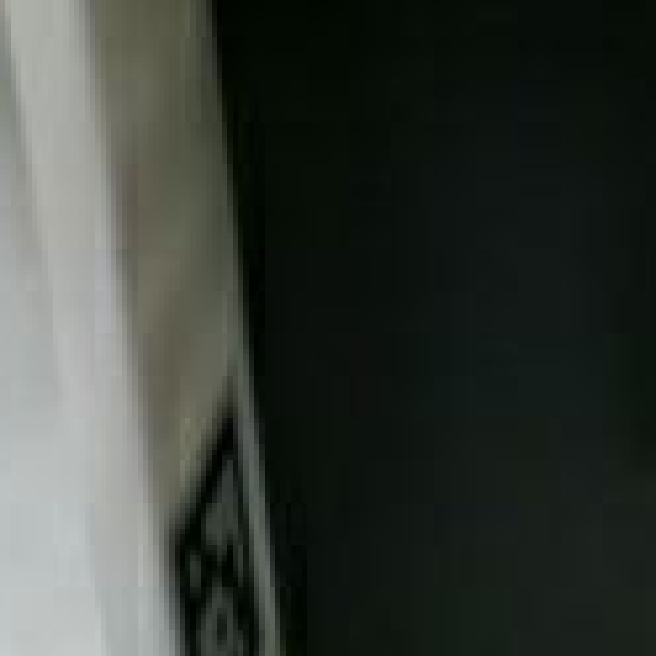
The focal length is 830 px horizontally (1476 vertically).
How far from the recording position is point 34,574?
0.11 metres

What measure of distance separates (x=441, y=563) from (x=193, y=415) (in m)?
0.04

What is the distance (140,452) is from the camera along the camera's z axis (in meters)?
0.08

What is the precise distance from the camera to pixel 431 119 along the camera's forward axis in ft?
0.31

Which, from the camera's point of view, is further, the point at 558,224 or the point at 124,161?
the point at 558,224

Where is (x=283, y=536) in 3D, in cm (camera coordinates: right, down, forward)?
(-0.6, 1.6, 11.1)

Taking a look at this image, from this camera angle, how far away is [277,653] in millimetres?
114

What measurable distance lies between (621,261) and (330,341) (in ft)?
0.12

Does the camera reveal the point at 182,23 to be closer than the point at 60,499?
Yes

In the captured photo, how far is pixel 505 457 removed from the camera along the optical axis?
4.10 inches

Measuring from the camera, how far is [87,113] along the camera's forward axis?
0.225ft

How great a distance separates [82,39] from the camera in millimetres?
67

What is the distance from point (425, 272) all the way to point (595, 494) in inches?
1.06

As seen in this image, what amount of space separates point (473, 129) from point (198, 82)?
31mm

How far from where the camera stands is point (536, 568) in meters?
0.11

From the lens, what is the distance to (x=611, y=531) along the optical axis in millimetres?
104

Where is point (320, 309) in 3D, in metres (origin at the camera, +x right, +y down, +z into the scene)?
(-0.001, -0.001, 0.103)

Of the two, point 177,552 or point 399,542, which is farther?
point 399,542

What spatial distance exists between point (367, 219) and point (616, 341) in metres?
0.03

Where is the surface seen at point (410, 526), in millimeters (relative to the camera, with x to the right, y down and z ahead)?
(11, 15, 108)

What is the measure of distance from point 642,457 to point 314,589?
0.04 meters
